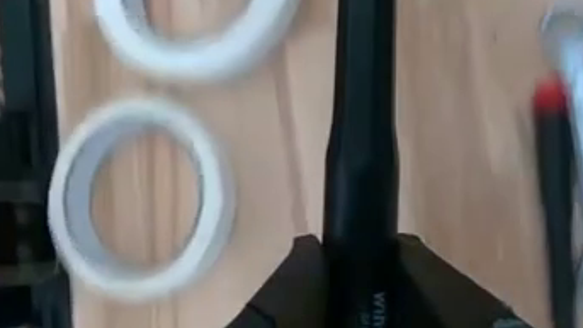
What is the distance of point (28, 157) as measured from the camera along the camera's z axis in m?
0.307

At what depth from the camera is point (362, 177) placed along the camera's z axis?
0.313ft

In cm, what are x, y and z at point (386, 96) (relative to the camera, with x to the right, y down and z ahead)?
(1.7, -1.2, 9.8)

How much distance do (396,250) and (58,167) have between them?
240 millimetres

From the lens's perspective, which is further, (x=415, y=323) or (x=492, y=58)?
(x=492, y=58)

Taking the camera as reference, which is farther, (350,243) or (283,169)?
(283,169)

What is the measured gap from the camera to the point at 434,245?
9.56 inches

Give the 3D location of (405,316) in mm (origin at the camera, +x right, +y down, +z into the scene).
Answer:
(18, 24, 85)

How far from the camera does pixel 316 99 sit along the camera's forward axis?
26.6cm

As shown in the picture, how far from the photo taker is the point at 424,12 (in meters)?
0.253

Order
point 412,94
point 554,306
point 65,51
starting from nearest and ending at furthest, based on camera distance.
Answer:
point 554,306 → point 412,94 → point 65,51

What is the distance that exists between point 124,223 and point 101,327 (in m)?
0.056

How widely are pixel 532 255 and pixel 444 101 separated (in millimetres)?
77

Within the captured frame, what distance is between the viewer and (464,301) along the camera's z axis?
0.246ft

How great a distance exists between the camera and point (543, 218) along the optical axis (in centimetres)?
22.9

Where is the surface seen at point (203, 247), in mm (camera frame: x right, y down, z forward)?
(-42, 40, 264)

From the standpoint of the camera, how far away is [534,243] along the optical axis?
230 mm

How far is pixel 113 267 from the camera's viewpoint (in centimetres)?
28.7

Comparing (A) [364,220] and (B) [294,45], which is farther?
(B) [294,45]

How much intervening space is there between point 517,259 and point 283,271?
6.95 inches

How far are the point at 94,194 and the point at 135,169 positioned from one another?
2.9 cm

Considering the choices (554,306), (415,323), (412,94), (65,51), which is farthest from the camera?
(65,51)

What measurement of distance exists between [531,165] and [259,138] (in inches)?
4.98
